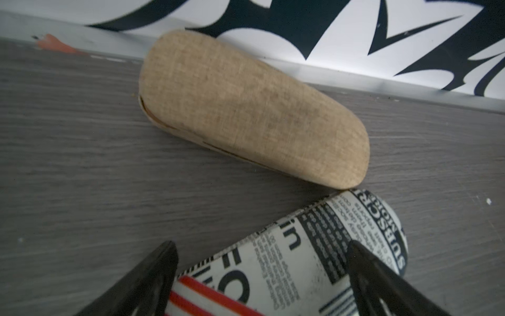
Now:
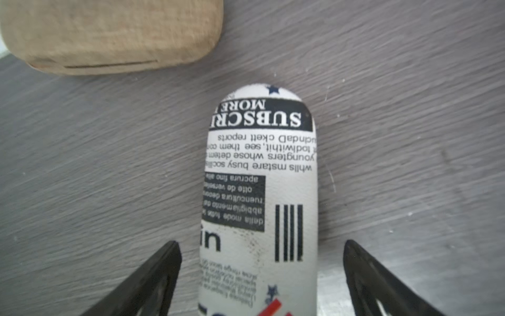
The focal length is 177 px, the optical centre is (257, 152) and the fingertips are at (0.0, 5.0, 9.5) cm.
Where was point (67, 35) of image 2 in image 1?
[254, 138]
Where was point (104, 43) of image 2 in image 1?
[288, 161]
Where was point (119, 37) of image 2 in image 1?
[305, 163]
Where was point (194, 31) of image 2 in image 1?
[356, 181]
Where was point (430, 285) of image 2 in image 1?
out of view
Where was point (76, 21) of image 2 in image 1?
[272, 132]
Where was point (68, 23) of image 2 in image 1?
[263, 129]
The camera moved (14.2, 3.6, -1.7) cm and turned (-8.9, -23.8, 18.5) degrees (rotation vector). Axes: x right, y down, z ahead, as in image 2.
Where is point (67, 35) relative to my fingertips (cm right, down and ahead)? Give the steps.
Same point in image 1: (254, 138)
Lens distortion: small
Without the rotation = (254, 138) rotated by (8.9, 23.8, -18.5) degrees = (321, 97)
Parallax in x = 321 - 67 = 254 px
Pixels from centre = 321 - 257 = 64 px
Depth = (focal length × move right - pixels from centre × move ahead) / parallax = (177 × 14.2 - 64 × (-1.7)) / 254 = (2513.4 - (-108.8)) / 254 = 2622.2 / 254 = 10.3 cm
Right of the camera ≈ -11.1 cm
Down from the camera ≈ -6.3 cm
Offset = (right, down, depth) - fingertips = (-11.1, -6.3, 10.3) - (0.0, 5.0, 9.5) = (-11.1, -11.3, 0.8) cm
Between the fingers? no
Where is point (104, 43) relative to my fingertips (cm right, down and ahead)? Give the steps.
Same point in image 1: (288, 161)
Lens distortion: small
Without the rotation = (288, 161) rotated by (8.9, 23.8, -18.5) degrees = (371, 107)
Parallax in x = 371 - 104 = 267 px
Pixels from centre = 371 - 257 = 114 px
Depth = (focal length × move right - pixels from centre × move ahead) / parallax = (177 × 14.2 - 114 × (-1.7)) / 267 = (2513.4 - (-193.8)) / 267 = 2707.2 / 267 = 10.1 cm
Right of the camera ≈ -8.8 cm
Down from the camera ≈ -5.8 cm
Offset = (right, down, depth) - fingertips = (-8.8, -5.8, 10.1) - (0.0, 5.0, 9.5) = (-8.8, -10.8, 0.6) cm
Between the fingers? no
